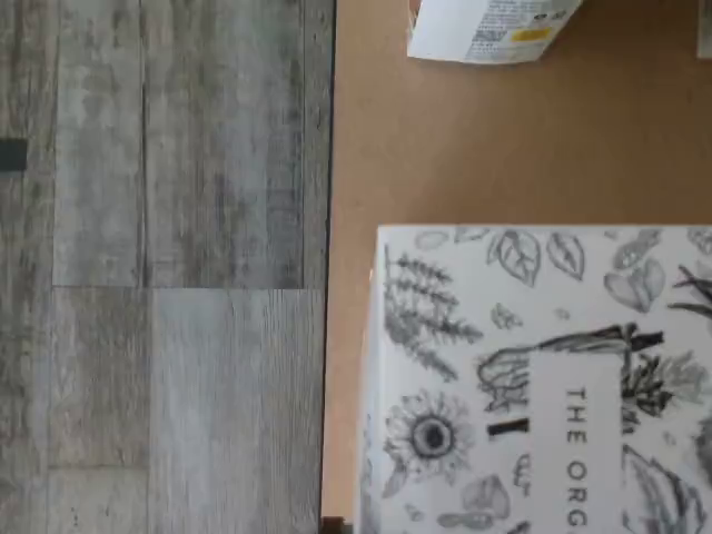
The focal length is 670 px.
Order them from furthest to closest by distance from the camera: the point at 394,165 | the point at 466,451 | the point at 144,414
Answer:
1. the point at 144,414
2. the point at 394,165
3. the point at 466,451

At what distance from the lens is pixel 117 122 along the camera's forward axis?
36.8 cm

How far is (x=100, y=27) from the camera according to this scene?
1.214 ft

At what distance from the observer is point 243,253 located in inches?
14.47

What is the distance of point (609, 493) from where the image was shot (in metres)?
0.107

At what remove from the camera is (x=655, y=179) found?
29.6 cm

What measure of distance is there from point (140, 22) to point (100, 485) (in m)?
0.252

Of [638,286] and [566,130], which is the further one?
[566,130]

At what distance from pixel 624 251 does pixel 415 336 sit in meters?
0.037

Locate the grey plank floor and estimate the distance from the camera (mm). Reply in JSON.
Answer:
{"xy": [167, 267], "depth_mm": 366}

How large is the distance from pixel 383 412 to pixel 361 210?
190mm

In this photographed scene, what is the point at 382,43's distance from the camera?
29.7 centimetres

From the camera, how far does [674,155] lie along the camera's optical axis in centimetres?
29.7

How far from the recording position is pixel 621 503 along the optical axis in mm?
107

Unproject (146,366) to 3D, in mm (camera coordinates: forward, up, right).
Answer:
(364, -47, -119)

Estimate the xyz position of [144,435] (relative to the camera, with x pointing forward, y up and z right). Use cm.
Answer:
(36.3, -8.4, -11.9)

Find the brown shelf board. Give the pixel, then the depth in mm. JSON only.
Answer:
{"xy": [467, 144], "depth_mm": 296}

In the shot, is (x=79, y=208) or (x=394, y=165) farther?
(x=79, y=208)

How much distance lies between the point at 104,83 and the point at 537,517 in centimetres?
34.4
